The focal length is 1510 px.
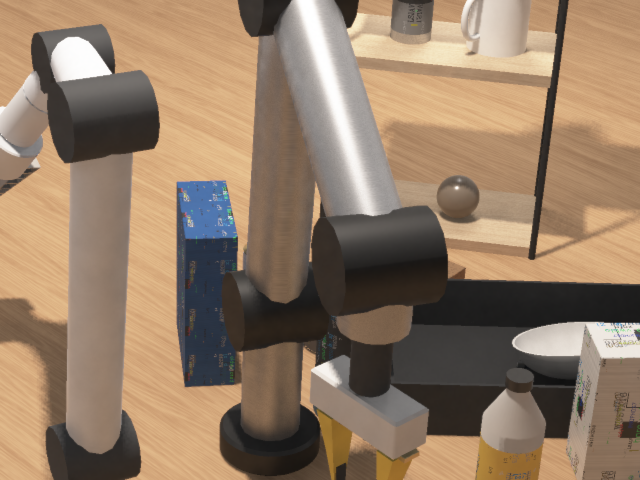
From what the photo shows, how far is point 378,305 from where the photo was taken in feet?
4.511

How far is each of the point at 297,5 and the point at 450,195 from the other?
34.57 inches

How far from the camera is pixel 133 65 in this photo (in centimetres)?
288.2

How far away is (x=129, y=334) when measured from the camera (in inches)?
80.39

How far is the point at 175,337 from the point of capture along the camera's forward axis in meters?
2.041

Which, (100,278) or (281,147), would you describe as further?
(281,147)

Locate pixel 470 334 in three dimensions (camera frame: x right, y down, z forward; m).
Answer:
(0.207, 0.130, 2.077)

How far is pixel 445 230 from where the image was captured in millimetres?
2311

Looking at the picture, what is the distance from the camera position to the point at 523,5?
2.172 metres

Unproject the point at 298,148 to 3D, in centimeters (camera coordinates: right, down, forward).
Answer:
(-2.3, -9.6, 158.8)

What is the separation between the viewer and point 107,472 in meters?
1.556

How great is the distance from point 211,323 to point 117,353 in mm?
417

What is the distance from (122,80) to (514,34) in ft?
3.225

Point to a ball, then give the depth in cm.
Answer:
(458,196), 230.8 cm

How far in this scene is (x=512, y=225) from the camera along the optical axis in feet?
7.665

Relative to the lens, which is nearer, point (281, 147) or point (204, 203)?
point (281, 147)

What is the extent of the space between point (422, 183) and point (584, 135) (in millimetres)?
400

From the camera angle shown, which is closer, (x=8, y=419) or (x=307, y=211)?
(x=307, y=211)
